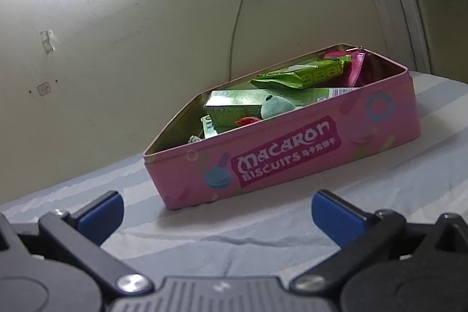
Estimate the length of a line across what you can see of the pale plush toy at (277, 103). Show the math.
Actual span: about 3.0 cm
Opposite edges: (261, 109), (288, 100)
Apparent span = sqrt((288 - 261)^2 + (109 - 100)^2) = 28 px
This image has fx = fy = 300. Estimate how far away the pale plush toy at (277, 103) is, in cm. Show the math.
Depth = focal length * actual span / apparent span = 300 * 3.0 / 28 = 32.1 cm
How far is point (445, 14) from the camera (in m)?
0.422
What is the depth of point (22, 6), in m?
0.506
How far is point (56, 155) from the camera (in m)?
0.608
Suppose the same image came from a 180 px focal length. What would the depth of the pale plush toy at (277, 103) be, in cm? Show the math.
Depth = focal length * actual span / apparent span = 180 * 3.0 / 28 = 19.3 cm
